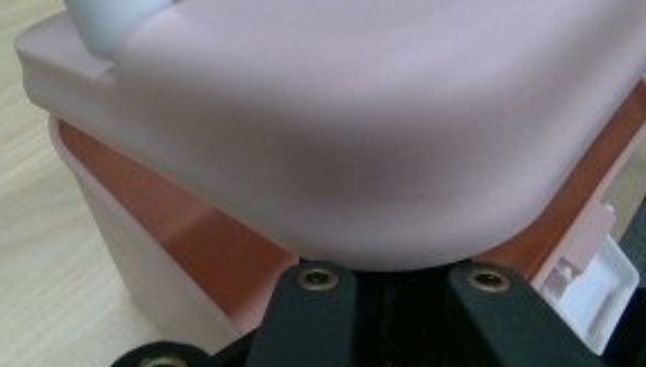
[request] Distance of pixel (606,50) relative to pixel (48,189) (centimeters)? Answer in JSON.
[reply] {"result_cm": 28.9}
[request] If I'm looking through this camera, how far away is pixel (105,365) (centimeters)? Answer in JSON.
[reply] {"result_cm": 23.8}
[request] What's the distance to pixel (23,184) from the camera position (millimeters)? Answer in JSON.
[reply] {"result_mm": 285}
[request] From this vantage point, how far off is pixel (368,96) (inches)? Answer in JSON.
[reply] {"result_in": 2.7}
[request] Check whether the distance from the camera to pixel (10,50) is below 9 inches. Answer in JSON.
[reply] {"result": false}
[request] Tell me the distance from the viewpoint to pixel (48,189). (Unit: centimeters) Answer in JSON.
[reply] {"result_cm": 28.7}
